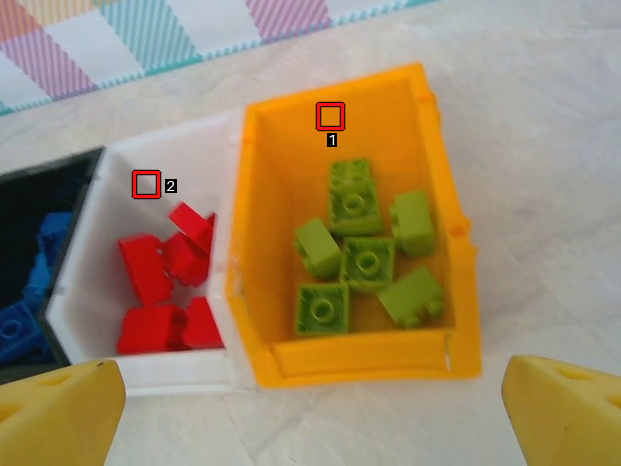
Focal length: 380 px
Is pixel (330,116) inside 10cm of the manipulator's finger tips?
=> Nope.
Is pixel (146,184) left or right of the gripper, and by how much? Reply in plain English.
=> Maybe 13.1cm to the left.
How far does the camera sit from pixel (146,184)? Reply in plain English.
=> It's 30.5cm away.
